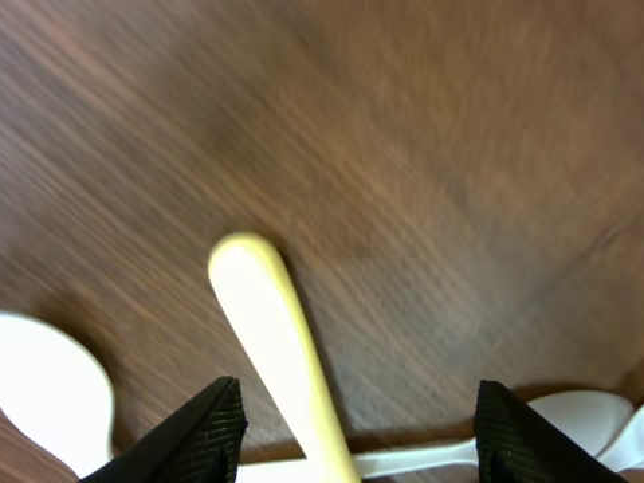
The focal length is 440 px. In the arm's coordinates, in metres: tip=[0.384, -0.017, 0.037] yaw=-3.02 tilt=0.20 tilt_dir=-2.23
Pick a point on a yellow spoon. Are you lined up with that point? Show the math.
Yellow spoon: pixel (250, 279)
Where the gripper would land: (337, 305)
Gap right in the picture ≈ -0.027 m
Gap up in the picture ≈ 0.012 m
Picture right, in the arm's axes = (cos(yaw), sin(yaw)) = (cos(-3.02), sin(-3.02)) = (-0.993, -0.121)
Picture up, in the arm's axes = (-sin(yaw), cos(yaw)) = (0.121, -0.993)
Move = gap right · picture right + gap up · picture up = -0.027 · (-0.993, -0.121) + 0.012 · (0.121, -0.993) = (0.028, -0.009) m
Goal = tip + move = (0.384, -0.017) + (0.028, -0.009) = (0.412, -0.026) m
Distance to move = √(0.028² + (-0.009)²) = 0.029 m
Lined up (within 0.02 m)? 0.029 ≥ 0.02, so no
